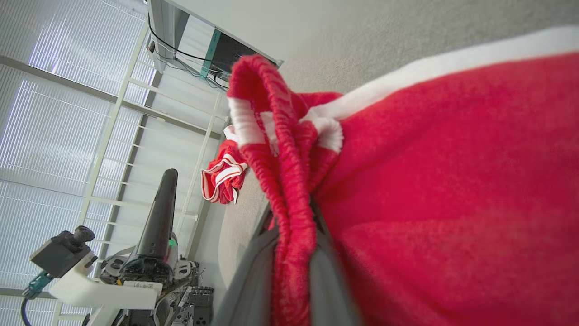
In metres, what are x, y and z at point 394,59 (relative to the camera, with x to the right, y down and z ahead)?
(0.086, -0.099, 0.180)

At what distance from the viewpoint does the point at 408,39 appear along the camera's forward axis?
0.174 meters

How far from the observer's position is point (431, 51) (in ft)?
0.483

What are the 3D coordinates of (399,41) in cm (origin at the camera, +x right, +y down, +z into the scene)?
(9.1, -11.5, 18.3)

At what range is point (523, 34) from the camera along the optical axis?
3.88 inches

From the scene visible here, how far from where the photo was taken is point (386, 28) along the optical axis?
20.9cm

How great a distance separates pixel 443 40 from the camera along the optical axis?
141mm

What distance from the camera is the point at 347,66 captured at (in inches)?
9.97

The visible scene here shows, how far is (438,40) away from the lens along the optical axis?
0.475ft

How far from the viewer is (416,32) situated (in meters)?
0.168

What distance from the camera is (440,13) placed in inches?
6.02

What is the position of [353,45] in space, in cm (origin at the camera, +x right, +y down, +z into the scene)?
(7.4, -15.5, 25.5)
